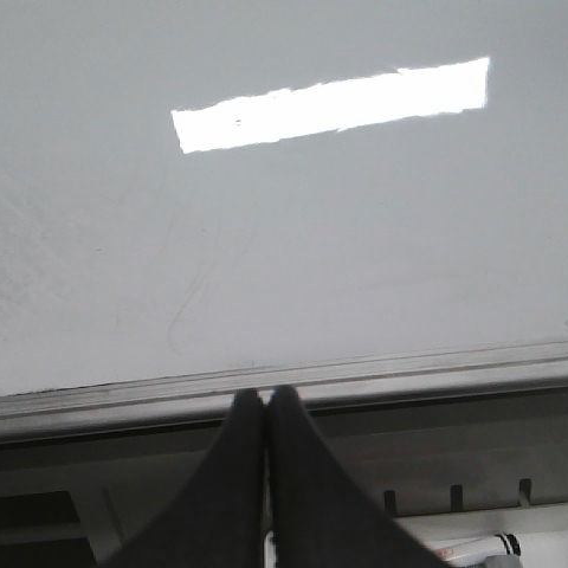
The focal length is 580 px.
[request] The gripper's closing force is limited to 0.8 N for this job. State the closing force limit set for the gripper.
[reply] The closing force limit is 0.8 N.
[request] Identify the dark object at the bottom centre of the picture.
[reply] It appears to be the robot's gripper, with two dark fingers side by side.
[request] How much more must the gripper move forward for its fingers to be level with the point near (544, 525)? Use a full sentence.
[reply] The gripper's remaining advance to be level with the point near (544, 525) is 6.9 inches.
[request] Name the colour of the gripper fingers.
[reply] Dark grey or black.
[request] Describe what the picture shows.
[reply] A dark two-fingered gripper points toward a smooth, pale surface with a bright reflection and a metallic edge, below which are a darker recessed area and part of a white tube-like object with a black end.
